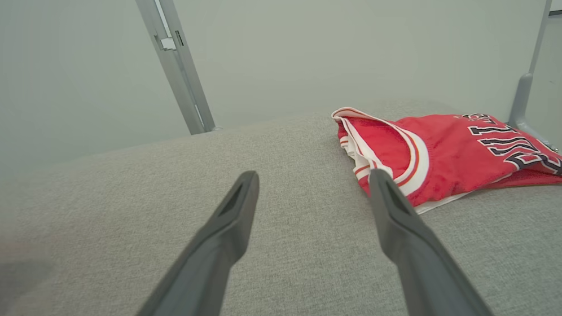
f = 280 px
distance camera to the point at column 179, row 172 = 36 cm
deeper of the point at column 323, row 210 and the point at column 29, row 16 = the point at column 29, row 16
3D distance between the point at column 411, row 302 and the point at column 179, row 172 = 34 cm
shallower of the point at column 556, row 18 and the point at column 411, row 302 = the point at column 411, row 302
the point at column 284, row 86 depth estimate = 76 cm
depth to the point at column 508, row 26 = 69 cm
range the point at column 29, row 16 to the point at column 284, row 86 = 61 cm
